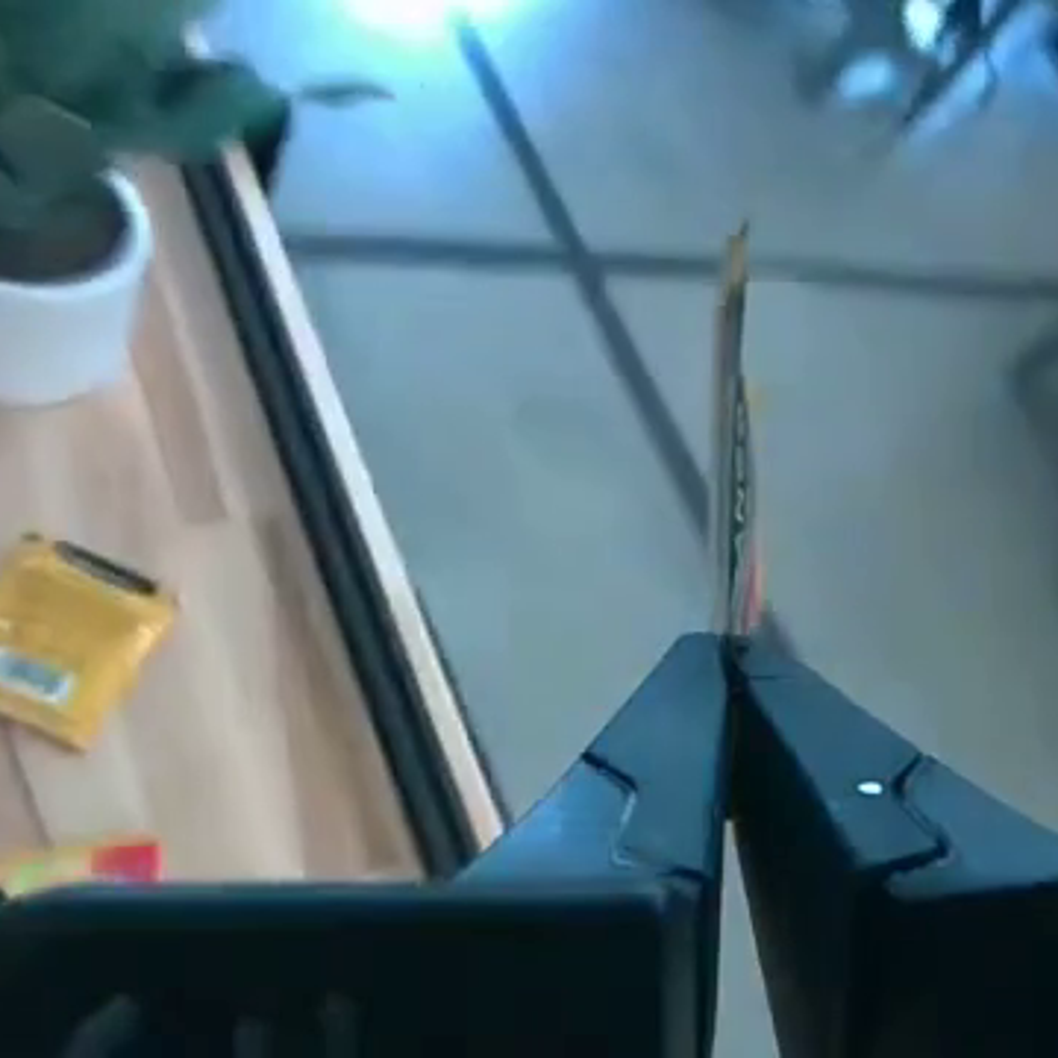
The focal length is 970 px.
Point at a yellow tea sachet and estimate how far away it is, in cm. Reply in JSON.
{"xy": [39, 659], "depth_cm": 36.7}
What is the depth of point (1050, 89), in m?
4.189
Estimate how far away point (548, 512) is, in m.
1.647
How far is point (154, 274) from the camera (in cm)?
48.6
